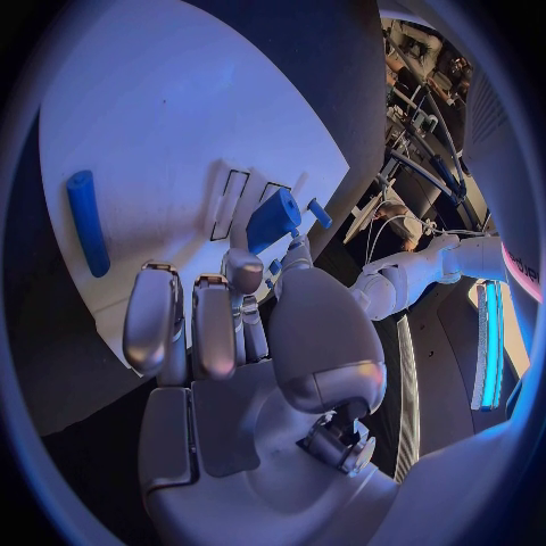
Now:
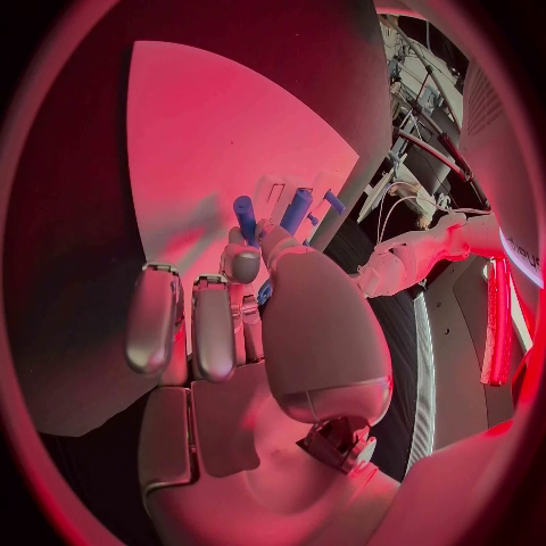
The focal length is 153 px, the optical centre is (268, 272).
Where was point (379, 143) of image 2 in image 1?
[371, 159]
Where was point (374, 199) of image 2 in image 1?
[362, 221]
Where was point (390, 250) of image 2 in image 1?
[380, 271]
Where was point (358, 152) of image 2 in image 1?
[349, 162]
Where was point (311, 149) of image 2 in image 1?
[290, 138]
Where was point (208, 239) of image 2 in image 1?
[144, 239]
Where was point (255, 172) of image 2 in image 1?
[206, 151]
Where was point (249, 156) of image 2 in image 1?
[195, 126]
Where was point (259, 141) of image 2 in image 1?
[211, 107]
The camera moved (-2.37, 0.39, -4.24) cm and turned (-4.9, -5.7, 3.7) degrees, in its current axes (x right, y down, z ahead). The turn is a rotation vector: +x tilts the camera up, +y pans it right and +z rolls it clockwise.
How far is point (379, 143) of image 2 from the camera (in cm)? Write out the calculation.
Match in image 1: (371, 159)
Lens distortion: too large to triangulate
Depth by eye ≈ 32.0 cm
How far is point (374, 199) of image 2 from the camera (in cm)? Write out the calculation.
Match in image 1: (362, 221)
Lens distortion: too large to triangulate
Depth by eye ≈ 132.9 cm
